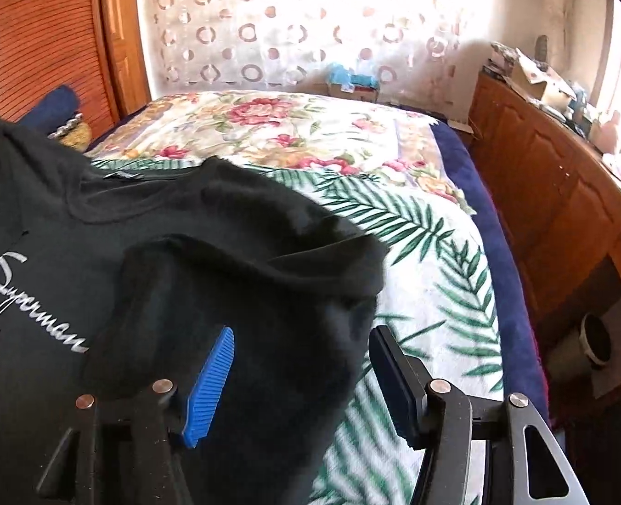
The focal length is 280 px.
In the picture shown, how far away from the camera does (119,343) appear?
0.125 m

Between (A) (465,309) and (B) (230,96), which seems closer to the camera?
(A) (465,309)

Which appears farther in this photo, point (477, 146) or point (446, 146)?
point (477, 146)

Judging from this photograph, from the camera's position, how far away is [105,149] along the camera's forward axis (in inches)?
29.37

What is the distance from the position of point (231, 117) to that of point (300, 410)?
1072 millimetres

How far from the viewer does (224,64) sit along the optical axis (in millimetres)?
1579

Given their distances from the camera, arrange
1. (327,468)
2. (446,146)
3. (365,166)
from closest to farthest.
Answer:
(327,468), (365,166), (446,146)

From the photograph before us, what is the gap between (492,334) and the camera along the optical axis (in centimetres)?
14.8

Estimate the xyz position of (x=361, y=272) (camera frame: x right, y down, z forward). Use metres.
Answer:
(0.027, 0.010, 0.149)

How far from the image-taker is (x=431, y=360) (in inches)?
5.46

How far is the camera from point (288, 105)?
3.440 feet

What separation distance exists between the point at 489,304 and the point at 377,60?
181.7cm

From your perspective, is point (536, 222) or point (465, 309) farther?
point (536, 222)

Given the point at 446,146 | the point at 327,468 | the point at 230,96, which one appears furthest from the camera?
the point at 230,96

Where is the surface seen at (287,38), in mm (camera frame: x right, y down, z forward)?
(-131, -1353, 1430)

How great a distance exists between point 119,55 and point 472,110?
2.442 meters

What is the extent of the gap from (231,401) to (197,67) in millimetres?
2168

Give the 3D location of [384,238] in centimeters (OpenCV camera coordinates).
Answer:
(5.2, -1.0, 19.7)

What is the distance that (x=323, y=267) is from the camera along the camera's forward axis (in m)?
0.154

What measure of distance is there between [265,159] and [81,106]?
880mm

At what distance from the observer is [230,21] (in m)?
1.343

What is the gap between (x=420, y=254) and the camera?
0.618 feet

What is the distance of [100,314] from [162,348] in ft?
0.190
